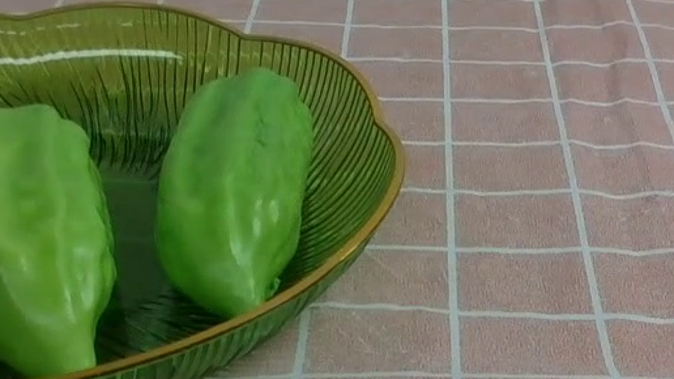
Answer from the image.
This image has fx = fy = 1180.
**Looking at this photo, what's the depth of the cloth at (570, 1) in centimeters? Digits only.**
62.8

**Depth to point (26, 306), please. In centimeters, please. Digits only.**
33.4

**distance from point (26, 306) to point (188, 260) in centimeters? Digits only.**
4.9

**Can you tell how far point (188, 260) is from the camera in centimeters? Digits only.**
35.8

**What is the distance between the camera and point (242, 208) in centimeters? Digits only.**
36.7

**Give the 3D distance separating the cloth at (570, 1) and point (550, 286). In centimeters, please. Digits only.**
27.0

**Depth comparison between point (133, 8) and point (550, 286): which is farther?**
point (133, 8)

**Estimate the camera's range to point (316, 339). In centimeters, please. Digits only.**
37.3

